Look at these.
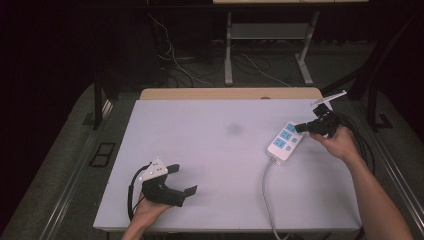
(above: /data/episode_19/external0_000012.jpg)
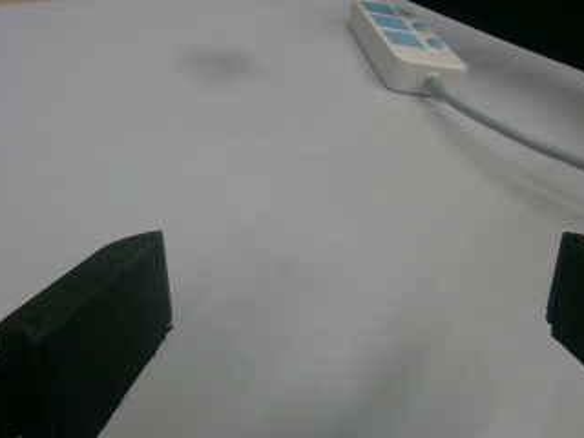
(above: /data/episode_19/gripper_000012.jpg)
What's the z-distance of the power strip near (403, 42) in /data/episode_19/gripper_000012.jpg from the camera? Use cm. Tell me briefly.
Estimated at 34.8 cm.

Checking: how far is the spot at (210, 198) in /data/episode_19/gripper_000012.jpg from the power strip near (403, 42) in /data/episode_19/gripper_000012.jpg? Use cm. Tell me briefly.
Close to 24.7 cm.

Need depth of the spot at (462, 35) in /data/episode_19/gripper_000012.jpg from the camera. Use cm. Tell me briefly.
Approximately 49.0 cm.

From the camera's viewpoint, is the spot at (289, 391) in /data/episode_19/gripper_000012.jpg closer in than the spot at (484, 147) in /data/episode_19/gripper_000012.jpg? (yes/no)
Yes.

